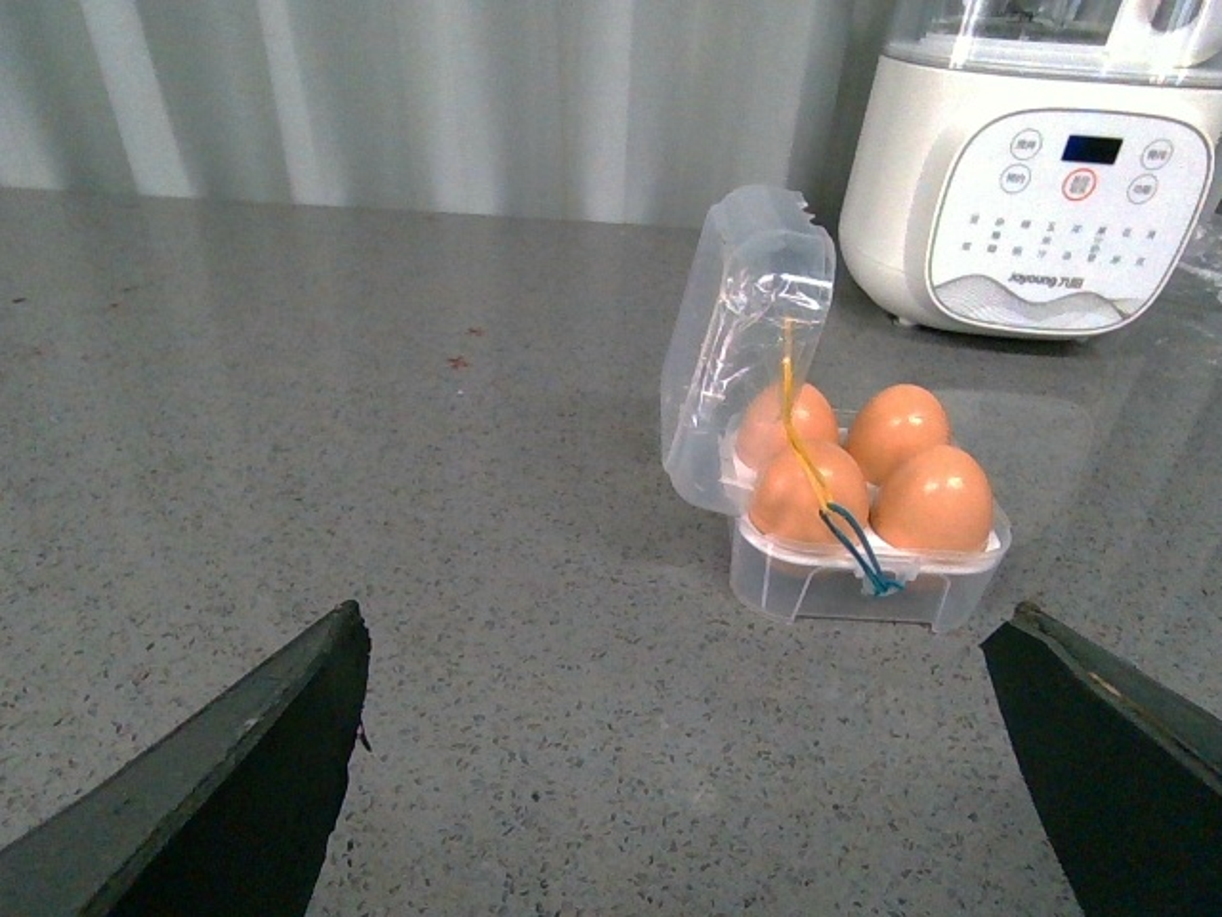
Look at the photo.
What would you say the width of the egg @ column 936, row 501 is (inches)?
approx. 1.5 inches
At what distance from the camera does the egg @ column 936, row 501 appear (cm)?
approx. 25.5 centimetres
